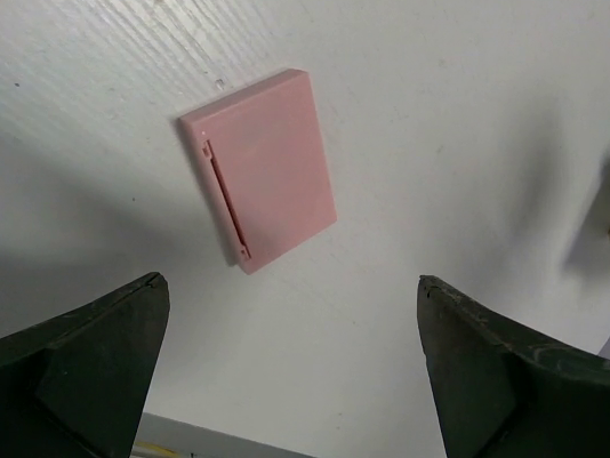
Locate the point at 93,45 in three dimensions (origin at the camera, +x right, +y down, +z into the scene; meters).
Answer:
(-0.065, -0.056, 0.137)

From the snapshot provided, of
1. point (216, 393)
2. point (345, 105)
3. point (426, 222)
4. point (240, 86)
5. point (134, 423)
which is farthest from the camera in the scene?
point (426, 222)

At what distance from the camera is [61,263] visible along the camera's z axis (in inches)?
6.20

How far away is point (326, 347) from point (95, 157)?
174 mm

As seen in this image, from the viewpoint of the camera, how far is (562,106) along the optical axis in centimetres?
31.8

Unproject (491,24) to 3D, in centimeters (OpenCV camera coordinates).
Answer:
(10.0, -11.0, 23.9)

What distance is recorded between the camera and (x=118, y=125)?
0.492 ft

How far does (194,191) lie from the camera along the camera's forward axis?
0.18 meters

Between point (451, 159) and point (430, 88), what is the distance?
0.05m

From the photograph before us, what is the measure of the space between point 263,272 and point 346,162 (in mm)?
66

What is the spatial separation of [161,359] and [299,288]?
0.248 ft

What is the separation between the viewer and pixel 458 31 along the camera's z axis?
22.6 cm

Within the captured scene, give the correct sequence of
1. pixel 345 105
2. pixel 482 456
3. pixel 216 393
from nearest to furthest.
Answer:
pixel 482 456, pixel 345 105, pixel 216 393

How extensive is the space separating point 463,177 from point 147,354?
0.724 feet

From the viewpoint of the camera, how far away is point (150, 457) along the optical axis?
23.6 centimetres

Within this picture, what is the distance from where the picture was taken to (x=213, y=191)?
6.85 inches

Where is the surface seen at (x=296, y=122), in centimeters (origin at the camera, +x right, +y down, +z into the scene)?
(-0.3, -4.3, 18.0)

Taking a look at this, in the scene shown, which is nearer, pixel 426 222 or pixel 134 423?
pixel 134 423

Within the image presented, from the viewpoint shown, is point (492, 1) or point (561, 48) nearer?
point (492, 1)

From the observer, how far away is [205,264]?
0.19 metres

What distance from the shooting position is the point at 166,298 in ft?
0.49

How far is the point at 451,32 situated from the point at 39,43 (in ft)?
0.60

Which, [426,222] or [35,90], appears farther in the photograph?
[426,222]
